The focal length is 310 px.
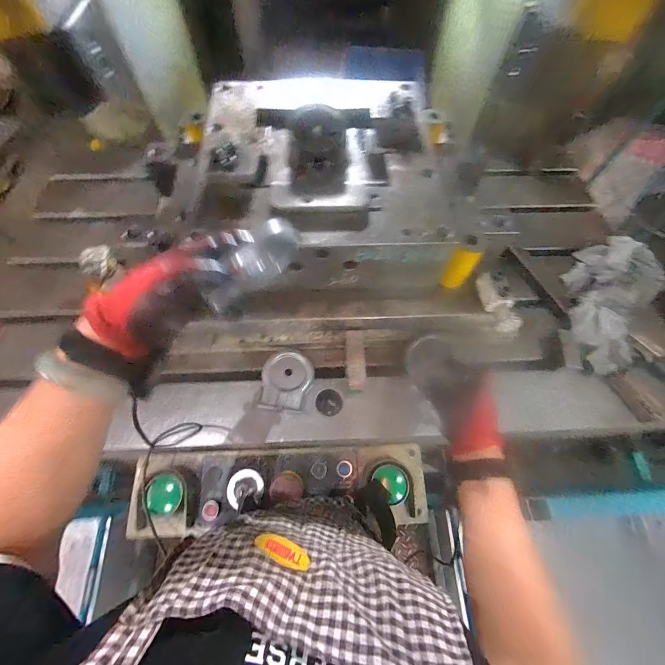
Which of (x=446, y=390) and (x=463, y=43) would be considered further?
(x=463, y=43)

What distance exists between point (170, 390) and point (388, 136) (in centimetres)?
60.7

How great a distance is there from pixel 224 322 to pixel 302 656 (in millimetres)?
484

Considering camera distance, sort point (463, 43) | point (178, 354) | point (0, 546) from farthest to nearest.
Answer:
point (463, 43) → point (178, 354) → point (0, 546)

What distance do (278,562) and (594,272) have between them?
3.031 feet

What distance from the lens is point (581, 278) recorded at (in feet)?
2.384

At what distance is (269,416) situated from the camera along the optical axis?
58.7cm

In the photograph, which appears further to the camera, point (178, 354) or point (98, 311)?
point (178, 354)

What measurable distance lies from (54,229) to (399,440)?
3.210 feet

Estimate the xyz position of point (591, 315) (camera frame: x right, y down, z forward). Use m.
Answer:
(0.541, -0.036, 0.645)

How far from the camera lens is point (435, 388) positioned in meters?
0.601

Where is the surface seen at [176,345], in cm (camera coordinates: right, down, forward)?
(-31.1, 2.5, 61.4)

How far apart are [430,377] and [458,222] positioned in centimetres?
28.7

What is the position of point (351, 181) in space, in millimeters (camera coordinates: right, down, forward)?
(30, -235, 479)

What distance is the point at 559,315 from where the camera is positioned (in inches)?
25.93

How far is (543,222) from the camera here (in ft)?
2.549

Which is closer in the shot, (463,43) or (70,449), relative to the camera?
(70,449)

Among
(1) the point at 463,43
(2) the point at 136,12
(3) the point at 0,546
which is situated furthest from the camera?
(1) the point at 463,43

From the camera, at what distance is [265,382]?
0.602 m

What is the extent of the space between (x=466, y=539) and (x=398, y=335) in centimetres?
34.6

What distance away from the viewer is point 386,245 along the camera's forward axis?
0.437 meters

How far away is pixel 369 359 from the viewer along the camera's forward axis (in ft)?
2.023

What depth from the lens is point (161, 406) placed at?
1.909 feet
